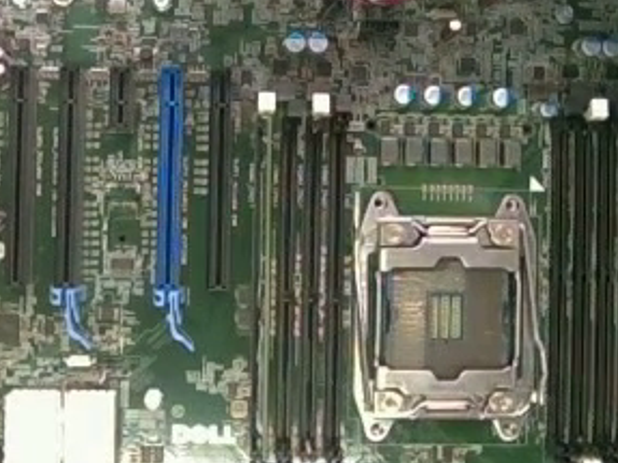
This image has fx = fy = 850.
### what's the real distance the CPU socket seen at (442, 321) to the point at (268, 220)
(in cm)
Roughly 8.5 cm.

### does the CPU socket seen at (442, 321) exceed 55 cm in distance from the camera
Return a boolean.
False

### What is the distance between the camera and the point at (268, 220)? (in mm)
Roughly 355 mm.

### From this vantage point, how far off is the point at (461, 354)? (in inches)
Roughly 14.3 in.

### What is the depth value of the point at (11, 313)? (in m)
Roughly 0.347 m.

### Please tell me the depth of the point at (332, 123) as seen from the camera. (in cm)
Roughly 35.1 cm.

